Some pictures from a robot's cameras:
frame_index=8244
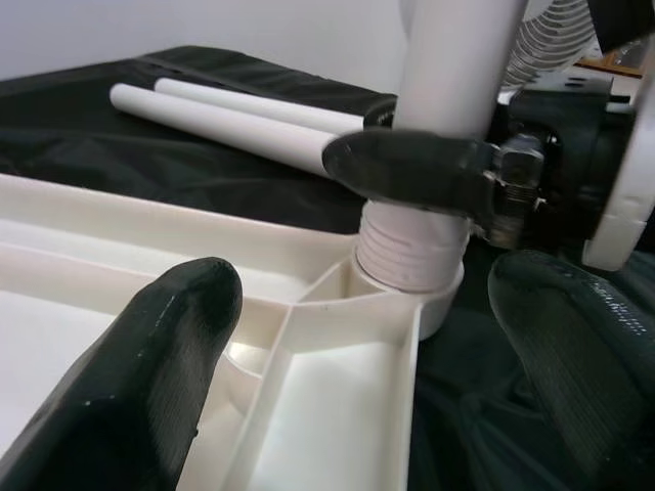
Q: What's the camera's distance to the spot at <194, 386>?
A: Estimated at 3.0 in.
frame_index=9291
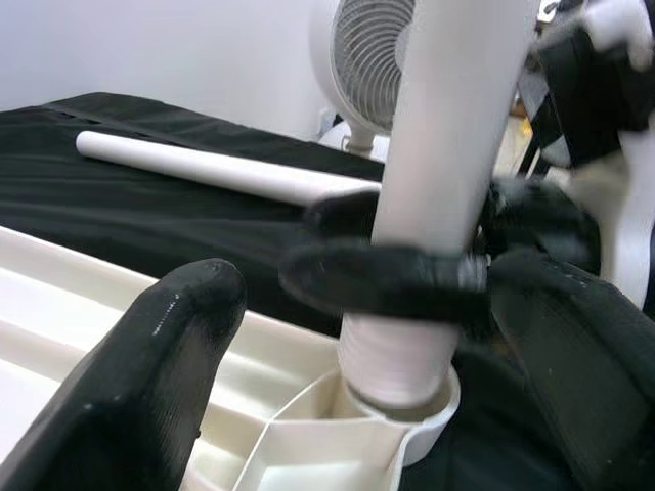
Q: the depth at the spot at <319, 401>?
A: It's roughly 7.3 in from the lens.
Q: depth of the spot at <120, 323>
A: About 2.5 in.
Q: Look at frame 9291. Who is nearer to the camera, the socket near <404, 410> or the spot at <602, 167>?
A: I'd say the spot at <602, 167>.
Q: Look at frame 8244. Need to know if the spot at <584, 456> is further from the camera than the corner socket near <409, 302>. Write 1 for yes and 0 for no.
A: 0
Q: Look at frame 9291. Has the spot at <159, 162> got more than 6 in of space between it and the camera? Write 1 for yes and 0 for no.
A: 1
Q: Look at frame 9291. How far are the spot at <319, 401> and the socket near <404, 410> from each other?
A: About 1.5 in, straight-line.
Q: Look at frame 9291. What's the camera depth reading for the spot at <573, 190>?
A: 5.3 in.
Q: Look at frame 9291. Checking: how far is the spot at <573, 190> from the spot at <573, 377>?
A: Straight line: 3.4 in.
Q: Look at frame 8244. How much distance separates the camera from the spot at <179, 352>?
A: Roughly 2.6 in from the viewpoint.
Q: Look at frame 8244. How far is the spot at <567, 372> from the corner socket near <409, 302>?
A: Estimated: 4.5 in.
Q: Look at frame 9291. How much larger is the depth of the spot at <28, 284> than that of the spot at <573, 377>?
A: The spot at <28, 284> sits 6.3 in further back.
